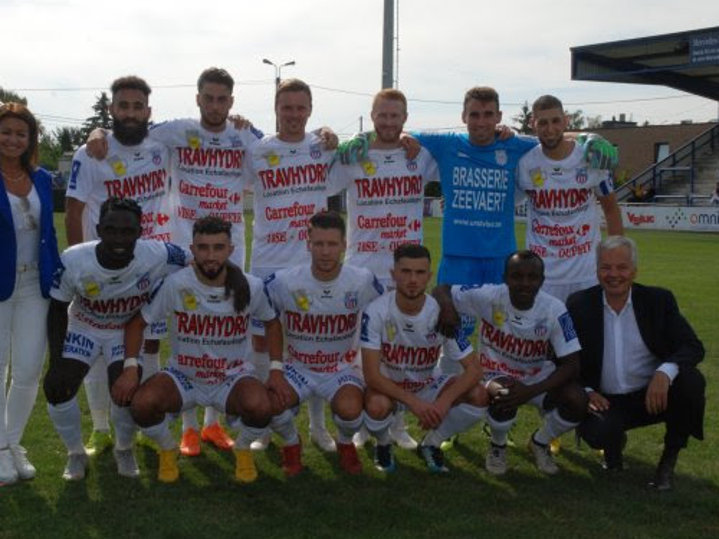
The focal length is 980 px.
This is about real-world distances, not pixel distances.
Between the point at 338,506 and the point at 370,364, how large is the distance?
2.55 ft

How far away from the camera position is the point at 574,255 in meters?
5.75

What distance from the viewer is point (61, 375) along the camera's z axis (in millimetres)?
4762

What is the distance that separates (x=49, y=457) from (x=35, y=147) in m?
1.67

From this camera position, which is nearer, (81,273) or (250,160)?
(81,273)

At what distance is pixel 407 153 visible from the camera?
5.69 m

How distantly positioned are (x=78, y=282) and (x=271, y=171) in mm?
1396

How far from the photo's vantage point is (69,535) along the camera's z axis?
4.02 m

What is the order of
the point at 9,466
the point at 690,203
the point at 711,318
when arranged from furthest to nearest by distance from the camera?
the point at 690,203
the point at 711,318
the point at 9,466

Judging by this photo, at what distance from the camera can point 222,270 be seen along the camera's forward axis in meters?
4.97

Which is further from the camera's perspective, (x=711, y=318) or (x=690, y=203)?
(x=690, y=203)

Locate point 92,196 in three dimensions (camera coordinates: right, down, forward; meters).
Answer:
(-1.50, -0.41, 5.40)

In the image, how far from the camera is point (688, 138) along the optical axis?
5523 cm

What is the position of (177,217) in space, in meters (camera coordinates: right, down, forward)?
(-1.09, -0.31, 5.78)

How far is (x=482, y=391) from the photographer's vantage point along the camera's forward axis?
16.5 ft

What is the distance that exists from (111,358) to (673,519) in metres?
2.82

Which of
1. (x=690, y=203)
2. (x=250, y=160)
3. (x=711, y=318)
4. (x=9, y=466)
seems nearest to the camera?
(x=9, y=466)

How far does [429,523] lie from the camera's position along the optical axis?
433cm

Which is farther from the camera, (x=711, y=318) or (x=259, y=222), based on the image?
(x=711, y=318)

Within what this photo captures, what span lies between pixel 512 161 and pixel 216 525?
2745mm

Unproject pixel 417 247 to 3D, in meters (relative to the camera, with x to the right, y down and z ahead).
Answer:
(0.30, -0.11, 5.06)

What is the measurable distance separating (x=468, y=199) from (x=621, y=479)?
173 cm

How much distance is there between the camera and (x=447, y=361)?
5498mm
